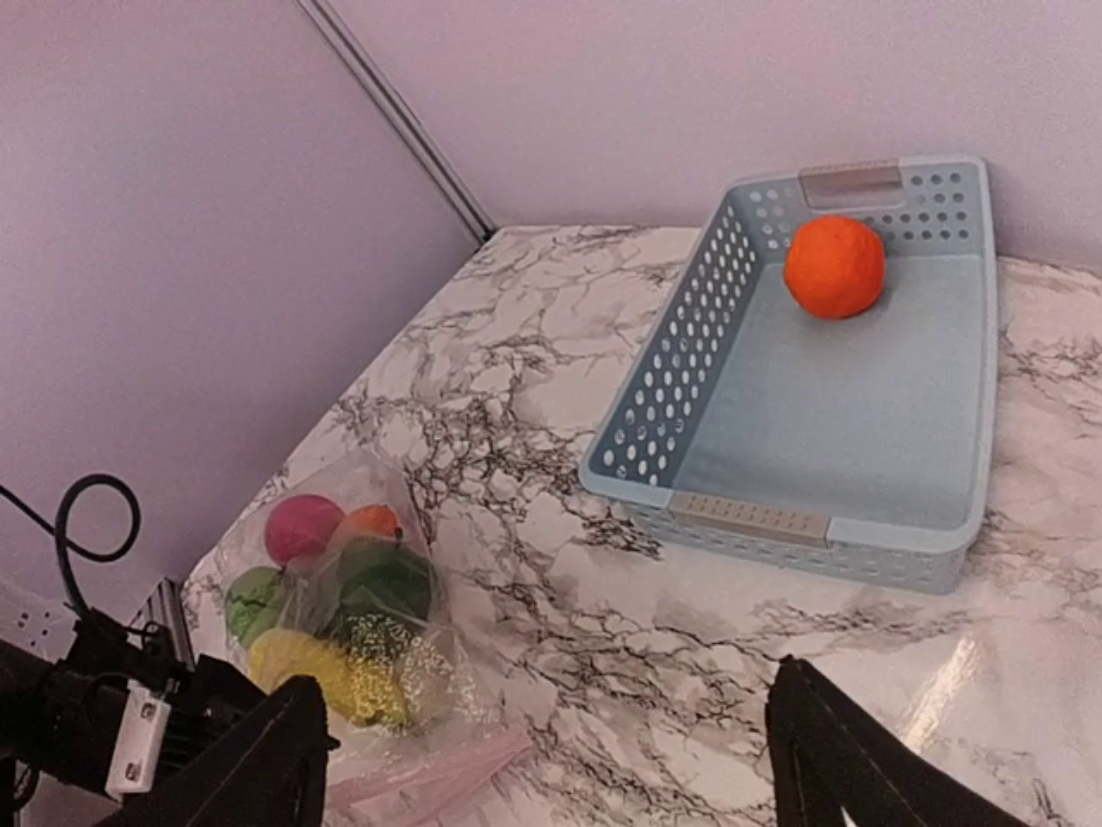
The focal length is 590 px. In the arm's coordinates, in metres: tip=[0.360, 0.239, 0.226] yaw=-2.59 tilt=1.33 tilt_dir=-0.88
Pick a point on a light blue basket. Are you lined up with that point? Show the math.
Light blue basket: at (810, 517)
Where the gripper would land if it went straight down: (768, 818)
Offset right in the image ≈ 0.057 m
Offset up in the image ≈ 0.106 m
Image right, in the arm's axes = (cos(yaw), sin(yaw)) = (cos(-2.59), sin(-2.59)) = (-0.852, -0.524)
Image up, in the arm's axes = (-sin(yaw), cos(yaw)) = (0.524, -0.852)
Move = offset right × image right + offset up × image up = 0.057 × (-0.852, -0.524) + 0.106 × (0.524, -0.852) = (0.007, -0.120) m
Goal = tip + move = (0.360, 0.239) + (0.007, -0.120) = (0.367, 0.119) m
Distance to move = √(0.007² + (-0.120)²) = 0.120 m
Lined up (within 0.02 m)? 0.120 ≥ 0.02, so no
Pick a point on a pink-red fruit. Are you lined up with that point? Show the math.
Pink-red fruit: at (302, 522)
Where the gripper would land if it went straight down: (768, 818)
Offset right in the image ≈ -0.326 m
Offset up in the image ≈ 0.263 m
Image right, in the arm's axes = (cos(yaw), sin(yaw)) = (cos(-2.59), sin(-2.59)) = (-0.852, -0.524)
Image up, in the arm's axes = (-sin(yaw), cos(yaw)) = (0.524, -0.852)
Move = offset right × image right + offset up × image up = -0.326 × (-0.852, -0.524) + 0.263 × (0.524, -0.852) = (0.416, -0.053) m
Goal = tip + move = (0.360, 0.239) + (0.416, -0.053) = (0.776, 0.186) m
Distance to move = √(0.416² + (-0.053)²) = 0.419 m
Lined up (within 0.02 m)? 0.419 ≥ 0.02, so no
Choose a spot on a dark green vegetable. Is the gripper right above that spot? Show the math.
Dark green vegetable: at (388, 586)
Where the gripper would land if it went straight down: (768, 818)
Offset right in the image ≈ -0.230 m
Offset up in the image ≈ 0.189 m
Image right, in the arm's axes = (cos(yaw), sin(yaw)) = (cos(-2.59), sin(-2.59)) = (-0.852, -0.524)
Image up, in the arm's axes = (-sin(yaw), cos(yaw)) = (0.524, -0.852)
Move = offset right × image right + offset up × image up = -0.230 × (-0.852, -0.524) + 0.189 × (0.524, -0.852) = (0.295, -0.041) m
Goal = tip + move = (0.360, 0.239) + (0.295, -0.041) = (0.655, 0.198) m
Distance to move = √(0.295² + (-0.041)²) = 0.298 m
Lined up (within 0.02 m)? 0.298 ≥ 0.02, so no
